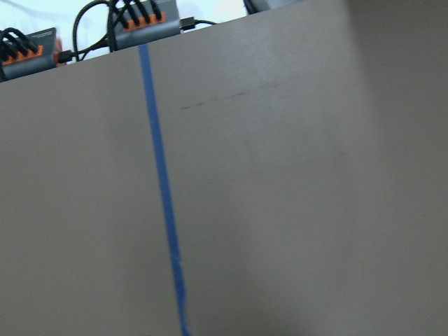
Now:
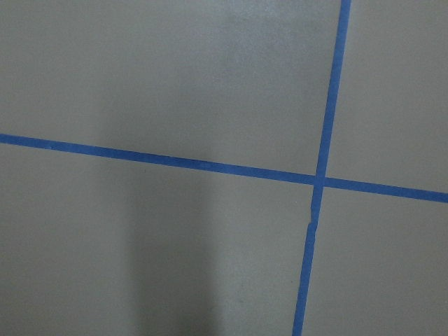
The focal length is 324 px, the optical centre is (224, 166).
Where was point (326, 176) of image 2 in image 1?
out of view
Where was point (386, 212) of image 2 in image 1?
out of view
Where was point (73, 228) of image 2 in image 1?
out of view
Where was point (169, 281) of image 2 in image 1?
out of view
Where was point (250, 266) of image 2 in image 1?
out of view
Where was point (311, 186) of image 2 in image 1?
out of view
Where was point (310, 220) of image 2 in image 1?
out of view
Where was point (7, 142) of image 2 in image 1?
out of view
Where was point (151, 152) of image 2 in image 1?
out of view
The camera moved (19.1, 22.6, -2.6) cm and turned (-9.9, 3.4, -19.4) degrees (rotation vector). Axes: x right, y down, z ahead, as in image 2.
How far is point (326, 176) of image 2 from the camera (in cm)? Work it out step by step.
In image 1: out of view, so can't triangulate
Depth ≈ 33.7 cm
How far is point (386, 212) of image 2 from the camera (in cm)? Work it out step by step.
In image 1: out of view, so can't triangulate
Depth ≈ 33.7 cm
